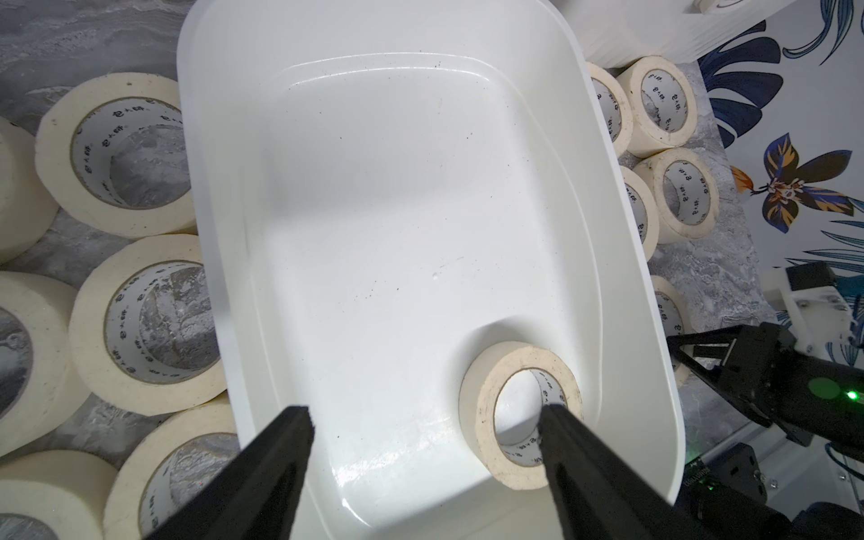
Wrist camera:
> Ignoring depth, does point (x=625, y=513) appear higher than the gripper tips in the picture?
No.
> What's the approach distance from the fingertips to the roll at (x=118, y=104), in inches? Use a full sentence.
Projected onto the approach axis, the distance from the fingertips to the roll at (x=118, y=104) comes to 7.2 inches.
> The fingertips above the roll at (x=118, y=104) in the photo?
No.
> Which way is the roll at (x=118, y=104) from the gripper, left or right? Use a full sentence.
Horizontally, the roll at (x=118, y=104) is offset from the gripper to the left.
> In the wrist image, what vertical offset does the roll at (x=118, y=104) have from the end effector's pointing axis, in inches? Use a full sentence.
To line the gripper up with the roll at (x=118, y=104) in its own frame, it must move 3.1 inches up.
